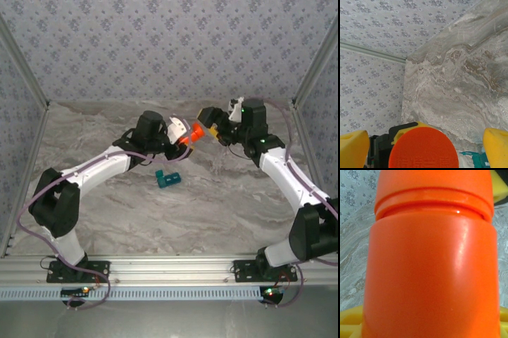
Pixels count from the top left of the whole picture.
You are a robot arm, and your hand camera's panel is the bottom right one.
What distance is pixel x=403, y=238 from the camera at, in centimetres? Roughly 4.9 centimetres.
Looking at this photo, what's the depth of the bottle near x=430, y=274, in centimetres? Roughly 4.6 centimetres.
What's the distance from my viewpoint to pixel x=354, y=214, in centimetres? Roughly 46.6 centimetres.
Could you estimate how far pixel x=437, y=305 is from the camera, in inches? Roughly 1.8 inches.
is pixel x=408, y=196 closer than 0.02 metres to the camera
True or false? False.
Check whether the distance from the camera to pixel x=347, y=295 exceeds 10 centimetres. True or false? True.
